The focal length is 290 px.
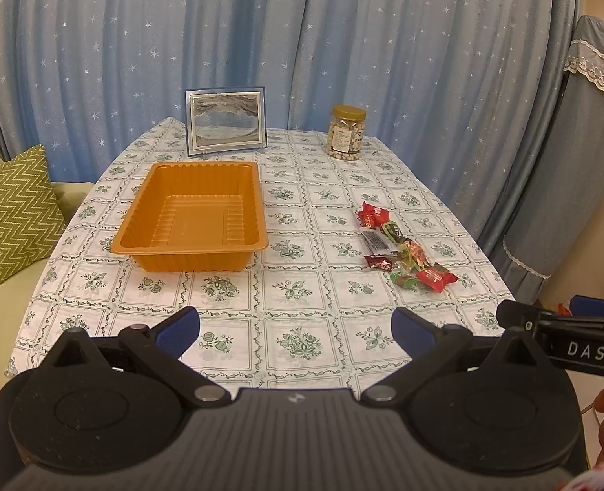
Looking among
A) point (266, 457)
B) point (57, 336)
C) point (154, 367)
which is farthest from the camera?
point (57, 336)

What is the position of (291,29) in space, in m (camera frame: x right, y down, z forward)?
(-0.028, -0.660, 0.719)

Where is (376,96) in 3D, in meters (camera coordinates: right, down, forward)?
(0.263, -0.521, 0.911)

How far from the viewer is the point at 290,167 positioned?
693 millimetres

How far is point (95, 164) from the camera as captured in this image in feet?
3.004

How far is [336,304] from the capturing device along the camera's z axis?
392 mm

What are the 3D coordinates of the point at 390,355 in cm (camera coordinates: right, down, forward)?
(11.0, 13.7, 33.6)

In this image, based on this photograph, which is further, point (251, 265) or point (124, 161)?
point (124, 161)

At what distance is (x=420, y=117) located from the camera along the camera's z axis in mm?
1038

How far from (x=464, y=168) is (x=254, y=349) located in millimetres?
1358

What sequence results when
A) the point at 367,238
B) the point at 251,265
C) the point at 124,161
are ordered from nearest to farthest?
the point at 251,265, the point at 367,238, the point at 124,161

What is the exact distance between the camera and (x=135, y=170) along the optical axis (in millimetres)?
597

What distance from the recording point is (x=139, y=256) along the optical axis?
349mm

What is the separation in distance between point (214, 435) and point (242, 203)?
529 millimetres

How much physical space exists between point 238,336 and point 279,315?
6.0 centimetres

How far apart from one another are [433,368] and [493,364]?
0.060 ft

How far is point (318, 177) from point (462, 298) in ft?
1.368

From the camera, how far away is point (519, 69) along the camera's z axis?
86.1 centimetres

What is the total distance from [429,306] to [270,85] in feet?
2.620

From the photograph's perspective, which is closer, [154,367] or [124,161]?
[154,367]

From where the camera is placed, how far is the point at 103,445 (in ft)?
0.119

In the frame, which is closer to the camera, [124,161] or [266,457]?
[266,457]

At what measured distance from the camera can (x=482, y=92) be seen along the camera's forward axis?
0.954 meters
